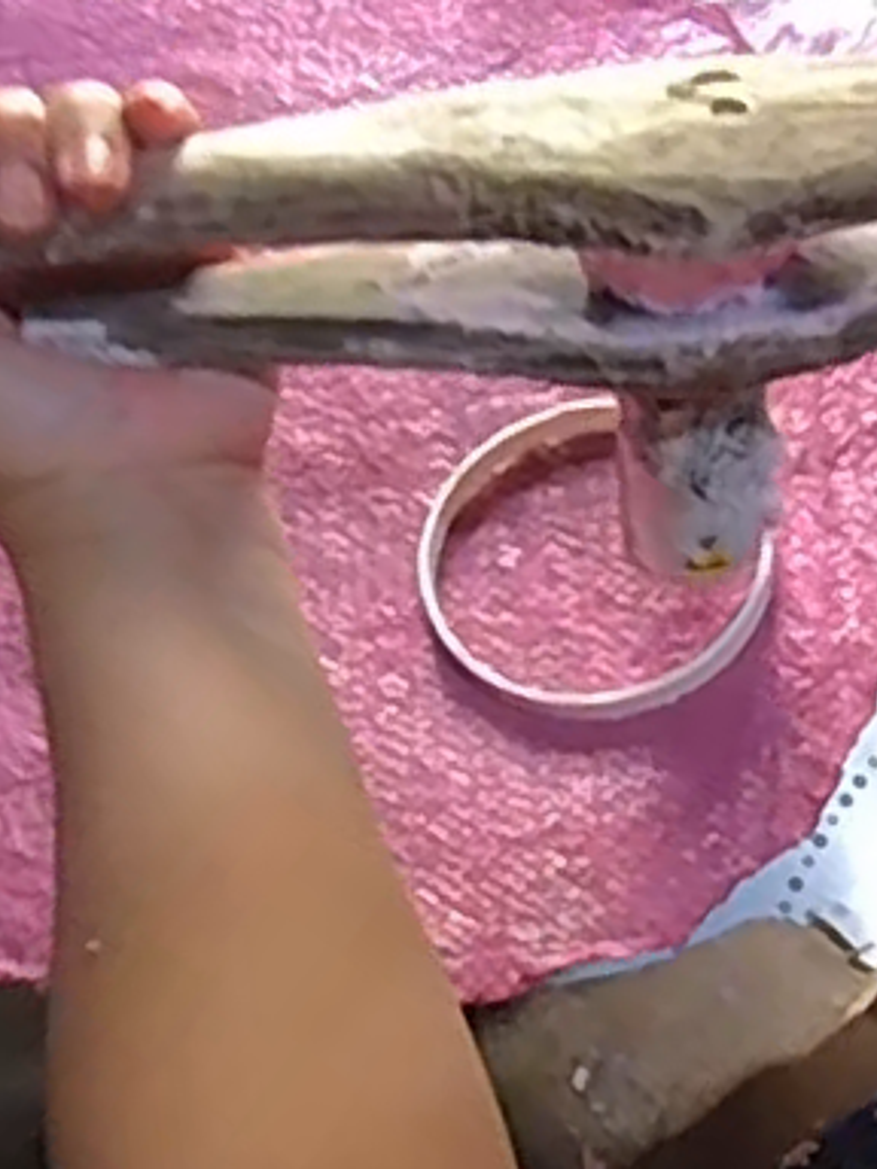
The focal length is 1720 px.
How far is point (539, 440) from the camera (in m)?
0.435
